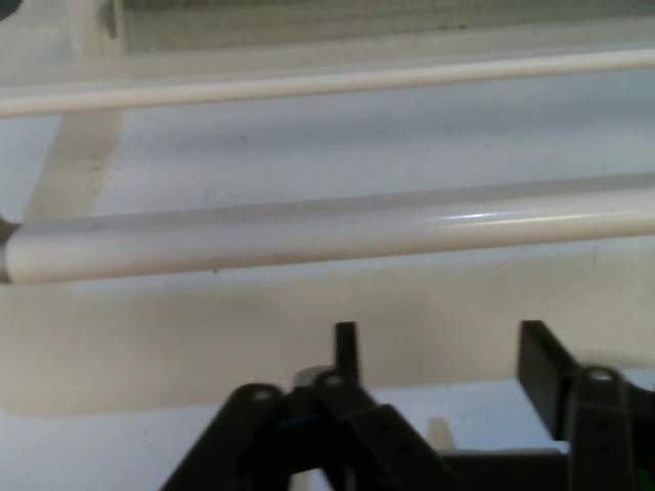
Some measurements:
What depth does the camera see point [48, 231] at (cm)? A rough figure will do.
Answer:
19
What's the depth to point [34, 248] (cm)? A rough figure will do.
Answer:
18
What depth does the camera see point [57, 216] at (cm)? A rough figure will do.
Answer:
33
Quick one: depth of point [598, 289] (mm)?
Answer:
296
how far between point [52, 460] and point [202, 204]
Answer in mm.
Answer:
141
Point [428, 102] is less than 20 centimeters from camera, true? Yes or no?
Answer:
no
